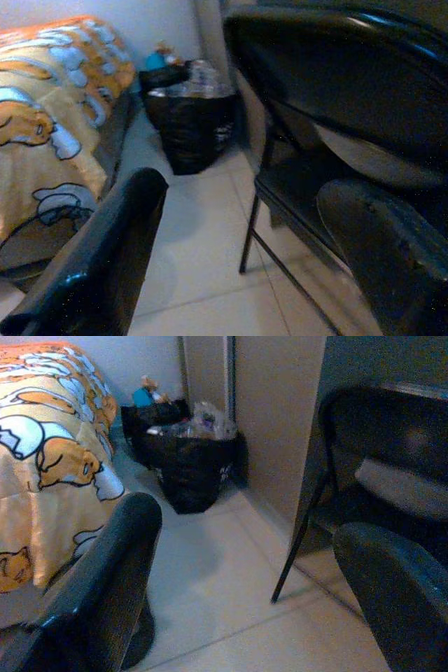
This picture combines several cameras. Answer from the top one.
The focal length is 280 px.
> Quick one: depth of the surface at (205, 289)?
85.5 cm
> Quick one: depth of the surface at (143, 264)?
8.0 cm
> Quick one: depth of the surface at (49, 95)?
85.4 cm
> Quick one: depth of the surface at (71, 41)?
123.8 cm
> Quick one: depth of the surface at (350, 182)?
8.9 cm
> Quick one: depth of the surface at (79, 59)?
119.0 cm
